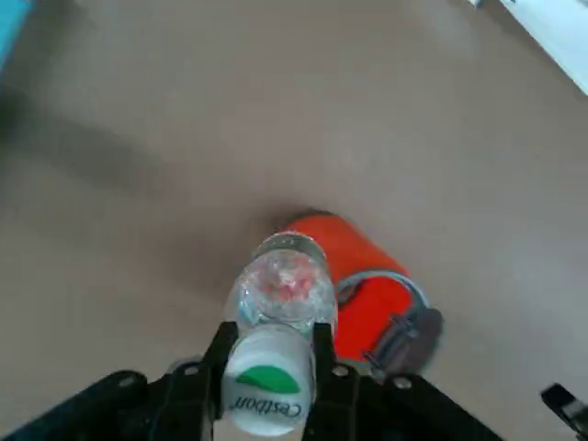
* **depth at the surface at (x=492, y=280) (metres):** 0.727
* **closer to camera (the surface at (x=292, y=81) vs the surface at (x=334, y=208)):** surface at (x=292, y=81)
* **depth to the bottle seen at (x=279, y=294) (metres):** 0.173
